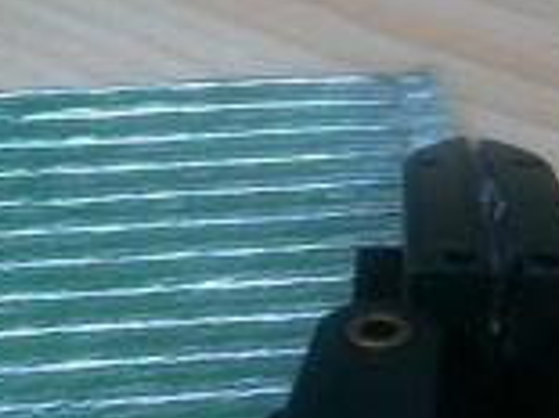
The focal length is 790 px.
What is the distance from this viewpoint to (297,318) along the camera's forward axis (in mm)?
144

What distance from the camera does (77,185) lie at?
6.45 inches

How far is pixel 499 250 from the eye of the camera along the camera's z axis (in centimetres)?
8.3

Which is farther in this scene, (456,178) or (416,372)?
(456,178)

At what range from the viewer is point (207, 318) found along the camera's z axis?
0.146 m

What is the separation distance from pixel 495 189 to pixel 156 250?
0.262 feet

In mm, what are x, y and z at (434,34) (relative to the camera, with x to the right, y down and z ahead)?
(37, -41, 180)

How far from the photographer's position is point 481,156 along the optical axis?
106mm

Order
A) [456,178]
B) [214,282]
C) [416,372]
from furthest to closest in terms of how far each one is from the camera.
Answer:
[214,282]
[456,178]
[416,372]

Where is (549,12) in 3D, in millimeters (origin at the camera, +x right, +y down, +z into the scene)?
(65, -48, 181)

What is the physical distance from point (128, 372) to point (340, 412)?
85 millimetres

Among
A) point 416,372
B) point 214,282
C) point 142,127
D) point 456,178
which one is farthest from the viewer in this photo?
point 142,127

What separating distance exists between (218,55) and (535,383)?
0.404ft

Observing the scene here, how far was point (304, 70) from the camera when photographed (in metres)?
0.177

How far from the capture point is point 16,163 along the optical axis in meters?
0.167

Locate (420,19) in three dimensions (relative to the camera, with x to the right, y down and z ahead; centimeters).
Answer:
(3.4, -4.5, 18.2)

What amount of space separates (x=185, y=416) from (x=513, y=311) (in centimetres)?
7.6

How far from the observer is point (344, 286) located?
0.147 m

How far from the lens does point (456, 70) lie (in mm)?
174

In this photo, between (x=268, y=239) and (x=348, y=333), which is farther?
(x=268, y=239)

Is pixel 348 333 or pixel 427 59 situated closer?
pixel 348 333

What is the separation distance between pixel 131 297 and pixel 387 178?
0.178 feet
